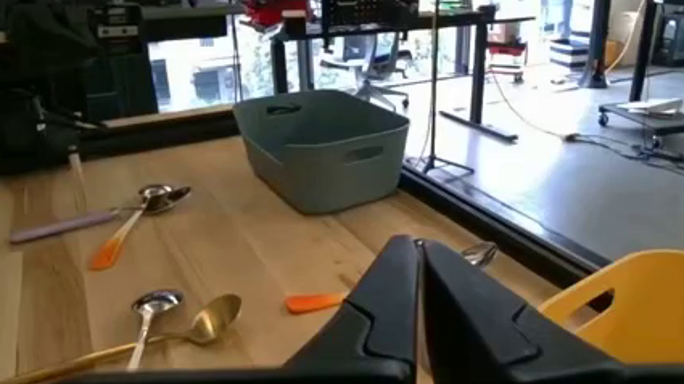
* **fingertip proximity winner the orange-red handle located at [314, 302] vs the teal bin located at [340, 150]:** the orange-red handle
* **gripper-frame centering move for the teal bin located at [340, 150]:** 4.8 cm left, 10.1 cm down
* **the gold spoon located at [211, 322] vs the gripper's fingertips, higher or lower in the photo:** lower
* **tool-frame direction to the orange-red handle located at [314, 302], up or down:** down
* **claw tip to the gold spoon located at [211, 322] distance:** 28.8 cm
